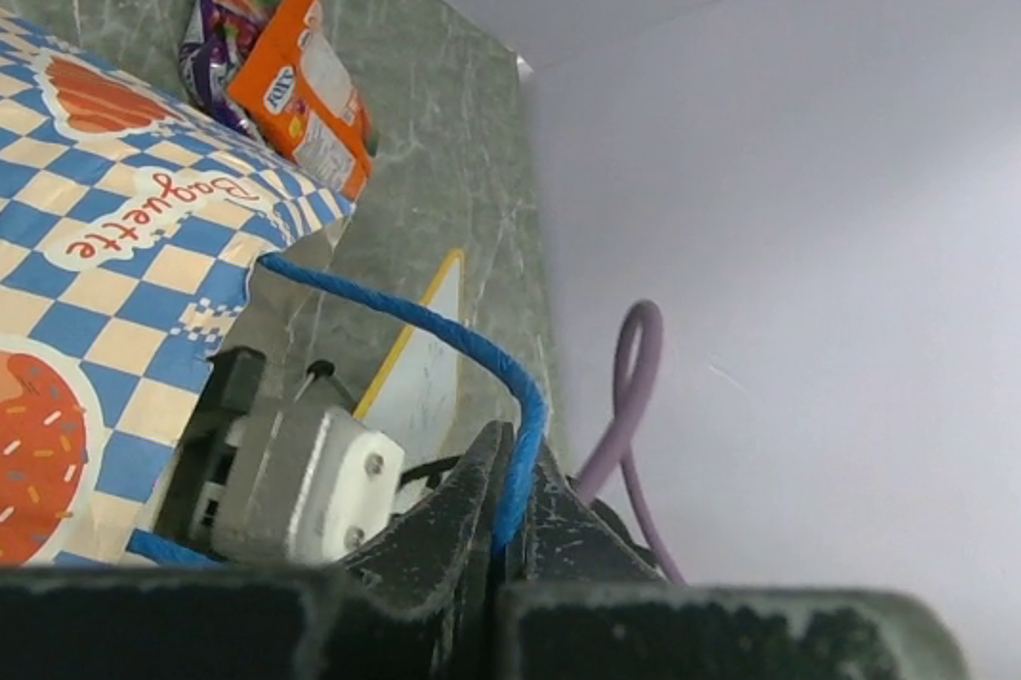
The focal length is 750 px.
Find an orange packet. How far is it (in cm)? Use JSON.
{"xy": [292, 83], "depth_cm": 56.4}
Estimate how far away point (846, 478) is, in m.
0.853
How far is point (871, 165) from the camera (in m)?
0.844
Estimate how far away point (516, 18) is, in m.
0.936
